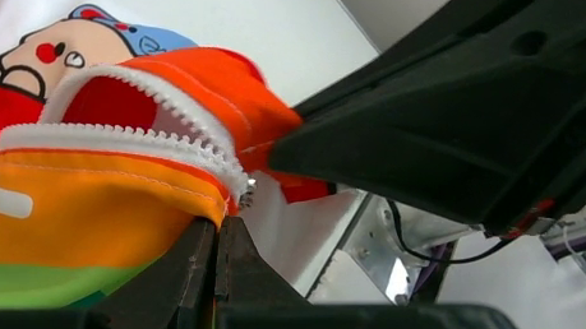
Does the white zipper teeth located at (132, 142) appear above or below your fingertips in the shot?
The white zipper teeth located at (132, 142) appears above the fingertips in the shot.
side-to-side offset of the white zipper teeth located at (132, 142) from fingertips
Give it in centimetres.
2.3 cm to the left.
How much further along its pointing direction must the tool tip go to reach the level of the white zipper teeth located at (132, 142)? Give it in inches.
That'd be 0.4 in.
